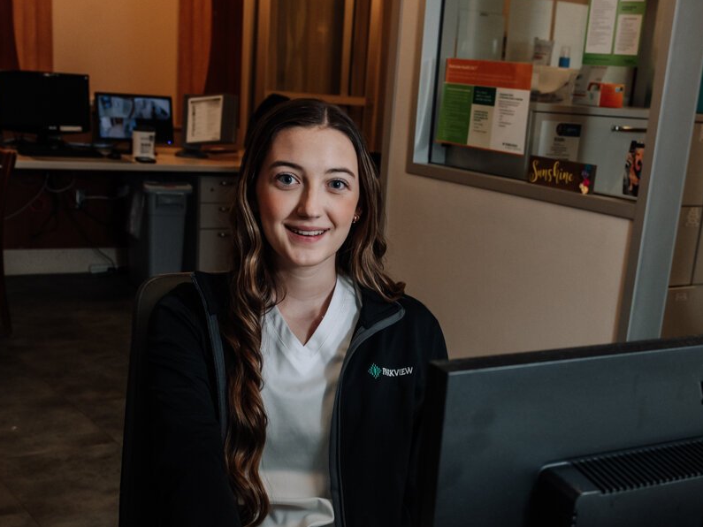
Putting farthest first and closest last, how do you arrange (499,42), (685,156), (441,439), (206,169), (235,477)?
(206,169)
(499,42)
(685,156)
(235,477)
(441,439)

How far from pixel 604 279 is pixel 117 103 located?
15.0 feet

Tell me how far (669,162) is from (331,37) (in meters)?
6.72

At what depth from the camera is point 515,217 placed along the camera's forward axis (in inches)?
114

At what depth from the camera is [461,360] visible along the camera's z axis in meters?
0.60

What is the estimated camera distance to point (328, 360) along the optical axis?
4.64 ft

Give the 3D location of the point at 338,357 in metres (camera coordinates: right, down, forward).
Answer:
(-0.02, 0.14, 1.42)

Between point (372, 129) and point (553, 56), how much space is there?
5.93 m

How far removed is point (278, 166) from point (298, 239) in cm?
11

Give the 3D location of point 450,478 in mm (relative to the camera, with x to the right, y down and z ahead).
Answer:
(63, 137, 604)

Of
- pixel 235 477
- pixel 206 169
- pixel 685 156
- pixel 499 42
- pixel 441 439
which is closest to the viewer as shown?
pixel 441 439

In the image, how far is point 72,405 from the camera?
4.12 m

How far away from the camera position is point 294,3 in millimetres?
8699

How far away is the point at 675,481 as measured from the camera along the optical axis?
66 centimetres

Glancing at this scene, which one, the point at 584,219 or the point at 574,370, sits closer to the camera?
the point at 574,370

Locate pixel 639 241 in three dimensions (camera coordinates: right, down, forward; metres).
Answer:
(0.73, -0.06, 2.41)

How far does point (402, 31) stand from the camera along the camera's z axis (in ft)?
11.2

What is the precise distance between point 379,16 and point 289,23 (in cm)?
84

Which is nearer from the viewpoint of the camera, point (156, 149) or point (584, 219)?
point (584, 219)

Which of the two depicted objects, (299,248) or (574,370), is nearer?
(574,370)

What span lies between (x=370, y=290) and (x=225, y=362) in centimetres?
25

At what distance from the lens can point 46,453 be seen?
362 centimetres

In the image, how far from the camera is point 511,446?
617mm
